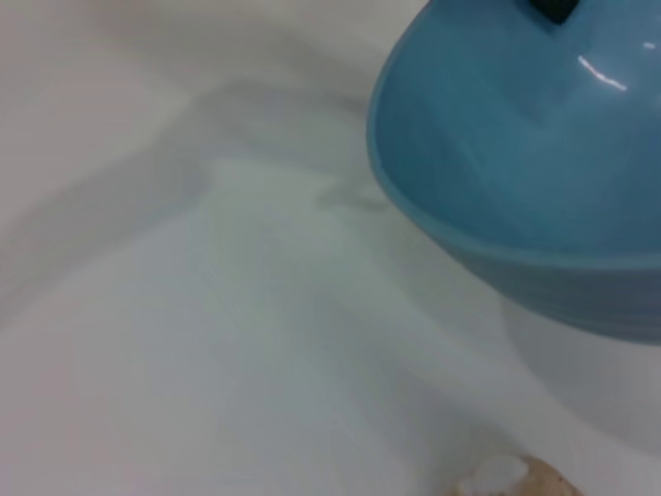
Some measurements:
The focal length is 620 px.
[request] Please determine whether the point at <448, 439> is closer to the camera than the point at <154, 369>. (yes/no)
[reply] yes
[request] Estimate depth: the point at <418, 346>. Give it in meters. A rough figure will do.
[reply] That's 0.25 meters.
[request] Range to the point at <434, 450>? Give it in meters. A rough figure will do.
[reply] 0.23 meters.
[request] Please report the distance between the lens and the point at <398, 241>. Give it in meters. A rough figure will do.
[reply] It's about 0.29 meters away.
